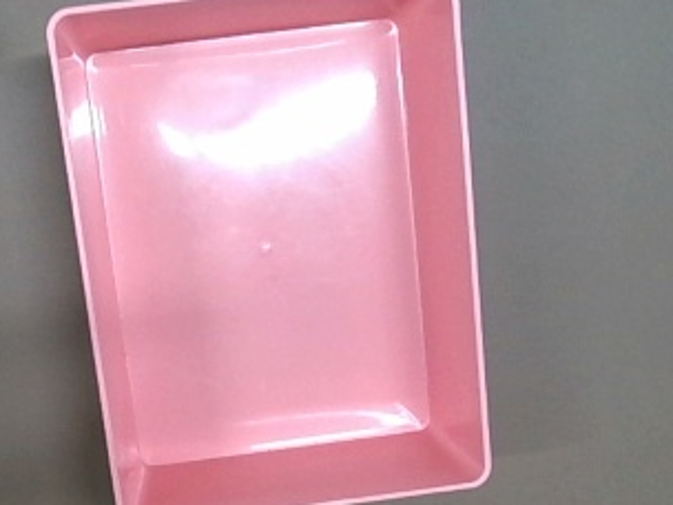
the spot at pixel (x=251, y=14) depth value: 56 cm
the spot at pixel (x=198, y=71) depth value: 60 cm
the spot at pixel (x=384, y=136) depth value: 63 cm
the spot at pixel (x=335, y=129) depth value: 62 cm
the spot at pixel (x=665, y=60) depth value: 66 cm
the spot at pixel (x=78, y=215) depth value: 50 cm
